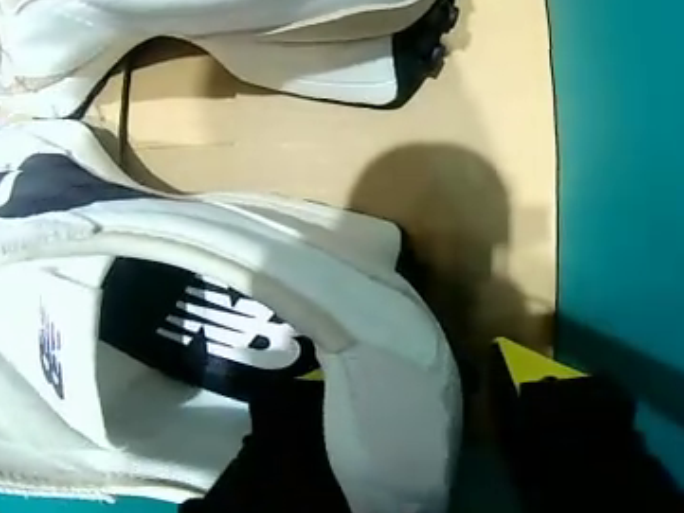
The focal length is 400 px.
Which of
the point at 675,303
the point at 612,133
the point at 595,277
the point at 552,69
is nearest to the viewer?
the point at 675,303

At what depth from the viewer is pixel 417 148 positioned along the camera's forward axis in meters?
0.162

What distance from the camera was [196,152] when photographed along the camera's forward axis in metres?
0.174

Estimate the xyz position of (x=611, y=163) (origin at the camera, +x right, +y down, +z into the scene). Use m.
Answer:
(0.091, -0.030, 0.112)

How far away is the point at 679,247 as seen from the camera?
79 millimetres

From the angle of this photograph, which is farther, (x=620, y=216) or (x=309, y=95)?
(x=309, y=95)

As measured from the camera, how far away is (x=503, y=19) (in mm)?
148

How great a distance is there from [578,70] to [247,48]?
12.8cm

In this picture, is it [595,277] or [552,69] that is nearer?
[595,277]

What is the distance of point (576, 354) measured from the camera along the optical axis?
0.147 m

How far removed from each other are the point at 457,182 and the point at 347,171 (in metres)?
0.047

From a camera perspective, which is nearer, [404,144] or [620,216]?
[620,216]

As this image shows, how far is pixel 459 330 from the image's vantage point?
172 mm

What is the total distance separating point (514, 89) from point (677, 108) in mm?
89

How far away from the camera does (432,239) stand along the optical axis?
0.549ft

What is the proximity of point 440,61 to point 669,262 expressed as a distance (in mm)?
122

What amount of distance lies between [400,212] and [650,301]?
4.11 inches

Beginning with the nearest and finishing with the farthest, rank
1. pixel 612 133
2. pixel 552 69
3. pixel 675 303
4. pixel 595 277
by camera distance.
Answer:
pixel 675 303
pixel 612 133
pixel 595 277
pixel 552 69

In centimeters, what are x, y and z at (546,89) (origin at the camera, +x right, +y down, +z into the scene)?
(9.0, -7.4, 15.2)

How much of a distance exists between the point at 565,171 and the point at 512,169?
0.024 m

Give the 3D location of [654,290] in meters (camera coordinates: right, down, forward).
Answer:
(0.090, 0.014, 0.092)

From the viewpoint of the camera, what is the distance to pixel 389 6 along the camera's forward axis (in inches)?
3.81

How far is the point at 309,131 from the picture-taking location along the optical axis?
166mm
